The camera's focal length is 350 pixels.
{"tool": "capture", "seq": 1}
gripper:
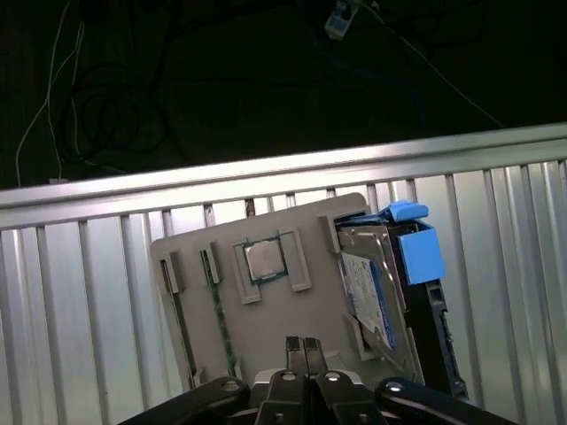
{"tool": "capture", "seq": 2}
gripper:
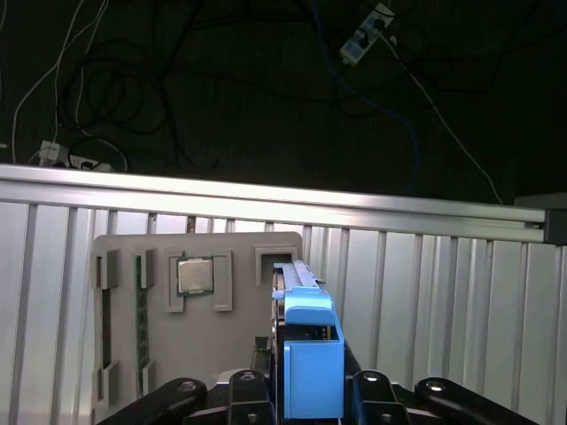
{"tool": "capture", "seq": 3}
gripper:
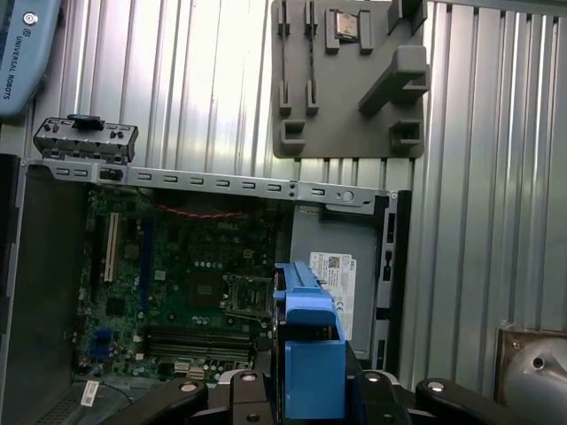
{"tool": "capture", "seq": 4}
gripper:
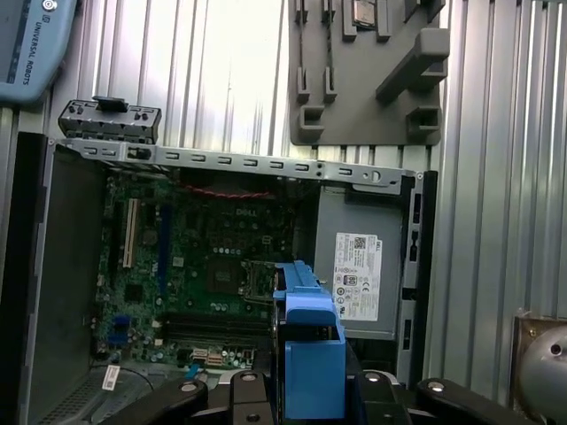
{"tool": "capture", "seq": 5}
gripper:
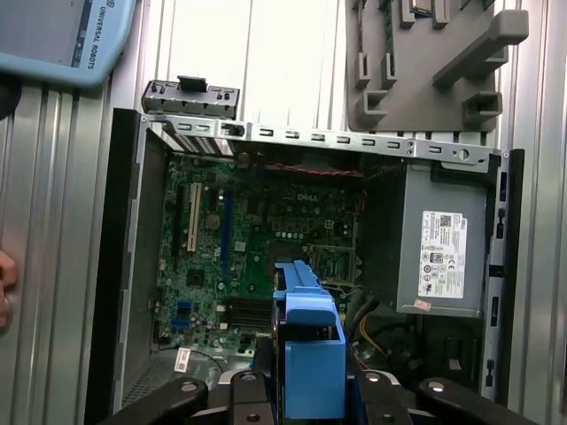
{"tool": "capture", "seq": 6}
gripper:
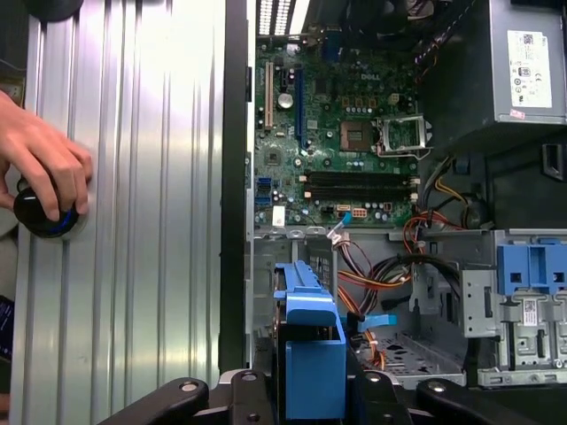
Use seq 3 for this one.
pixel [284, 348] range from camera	5 inches.
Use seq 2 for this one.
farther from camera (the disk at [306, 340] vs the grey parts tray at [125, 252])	The grey parts tray.
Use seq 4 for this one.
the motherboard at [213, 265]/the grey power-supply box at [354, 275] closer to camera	The grey power-supply box.
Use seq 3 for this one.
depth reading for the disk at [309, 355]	5 inches.
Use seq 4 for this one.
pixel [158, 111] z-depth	14 inches.
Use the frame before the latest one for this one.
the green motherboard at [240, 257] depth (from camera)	18 inches.
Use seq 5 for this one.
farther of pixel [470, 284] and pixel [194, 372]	Pixel [194, 372].
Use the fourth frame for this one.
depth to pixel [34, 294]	11 inches.
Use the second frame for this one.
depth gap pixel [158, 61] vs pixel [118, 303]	33 inches.
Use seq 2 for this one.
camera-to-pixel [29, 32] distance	46 inches.
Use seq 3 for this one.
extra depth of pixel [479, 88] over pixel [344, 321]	7 inches.
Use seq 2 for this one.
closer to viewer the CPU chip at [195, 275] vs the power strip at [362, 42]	The CPU chip.
